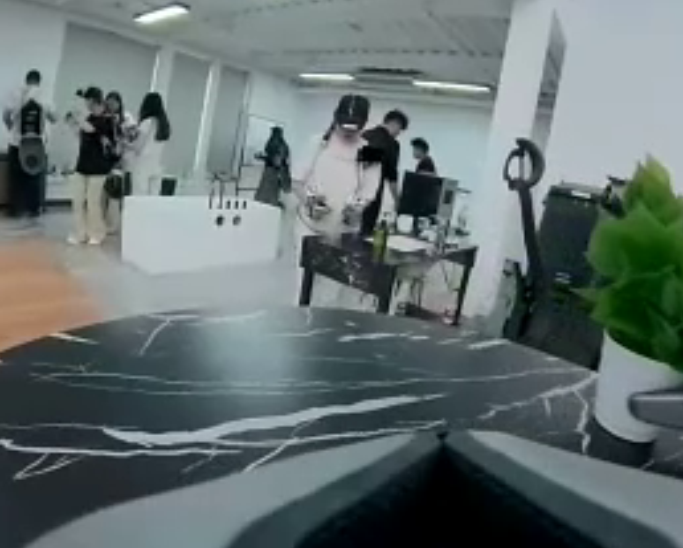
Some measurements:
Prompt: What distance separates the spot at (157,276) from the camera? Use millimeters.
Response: 3554 mm

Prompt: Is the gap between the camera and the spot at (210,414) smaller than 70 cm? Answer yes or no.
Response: Yes

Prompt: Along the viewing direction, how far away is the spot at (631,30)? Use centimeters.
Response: 253.6 cm

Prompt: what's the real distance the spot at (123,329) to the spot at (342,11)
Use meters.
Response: 4.452 m

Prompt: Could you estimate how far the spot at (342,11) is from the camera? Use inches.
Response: 151.7 in

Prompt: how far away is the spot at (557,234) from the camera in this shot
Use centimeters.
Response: 244.2 cm

